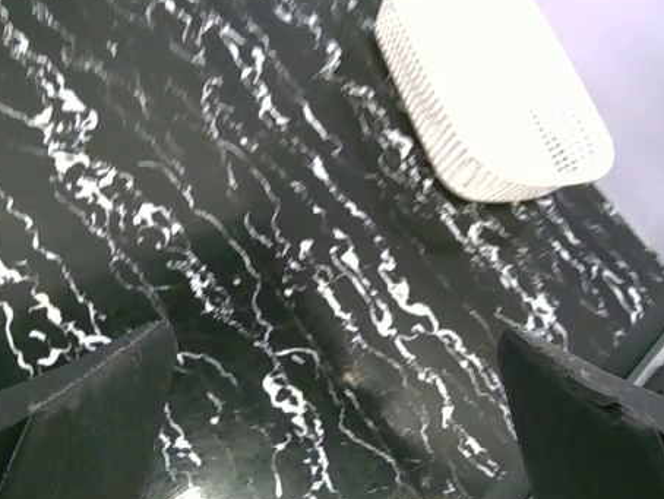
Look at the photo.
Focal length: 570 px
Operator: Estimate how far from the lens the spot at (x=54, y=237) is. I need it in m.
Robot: About 0.476 m
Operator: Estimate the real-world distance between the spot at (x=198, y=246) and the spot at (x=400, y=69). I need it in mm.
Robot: About 341 mm
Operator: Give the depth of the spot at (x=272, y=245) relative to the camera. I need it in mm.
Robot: About 553 mm
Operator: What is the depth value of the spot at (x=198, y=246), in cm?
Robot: About 52.2 cm
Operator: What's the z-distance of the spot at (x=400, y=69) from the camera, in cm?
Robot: About 69.1 cm
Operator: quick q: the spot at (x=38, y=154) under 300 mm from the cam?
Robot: No
